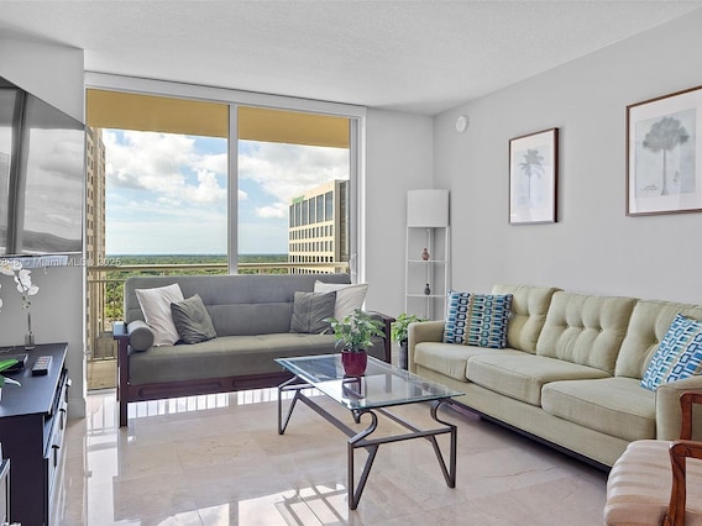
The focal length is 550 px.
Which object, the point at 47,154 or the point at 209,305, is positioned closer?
the point at 47,154

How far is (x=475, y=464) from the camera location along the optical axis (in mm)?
3001

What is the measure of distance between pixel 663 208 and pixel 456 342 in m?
1.66

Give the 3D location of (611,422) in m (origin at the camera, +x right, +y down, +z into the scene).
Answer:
(1.25, 0.77, 2.63)

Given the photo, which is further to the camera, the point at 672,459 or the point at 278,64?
the point at 278,64

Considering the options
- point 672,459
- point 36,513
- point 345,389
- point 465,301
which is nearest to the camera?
point 672,459

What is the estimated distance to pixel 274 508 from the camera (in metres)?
2.51

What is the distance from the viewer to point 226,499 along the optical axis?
2.60 m

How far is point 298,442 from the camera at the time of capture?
3346mm

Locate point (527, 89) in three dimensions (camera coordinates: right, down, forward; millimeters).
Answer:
(1456, -1435, 4531)

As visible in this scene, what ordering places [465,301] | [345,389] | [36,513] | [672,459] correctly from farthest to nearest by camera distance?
[465,301], [345,389], [36,513], [672,459]

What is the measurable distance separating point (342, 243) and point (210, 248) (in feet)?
4.44

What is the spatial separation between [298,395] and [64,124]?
89.7 inches

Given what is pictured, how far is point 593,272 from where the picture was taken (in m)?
3.92

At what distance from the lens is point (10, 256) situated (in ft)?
9.25

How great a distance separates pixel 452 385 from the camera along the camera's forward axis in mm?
3831

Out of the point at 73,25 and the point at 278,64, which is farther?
the point at 278,64

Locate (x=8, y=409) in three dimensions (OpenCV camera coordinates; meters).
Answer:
(-1.38, 0.59, 2.24)

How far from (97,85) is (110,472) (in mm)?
3068

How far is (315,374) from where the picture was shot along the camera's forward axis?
3202 mm

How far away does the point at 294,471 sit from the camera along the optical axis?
115 inches

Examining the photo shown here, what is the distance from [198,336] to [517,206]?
9.10 feet

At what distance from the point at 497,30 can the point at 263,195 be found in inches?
103
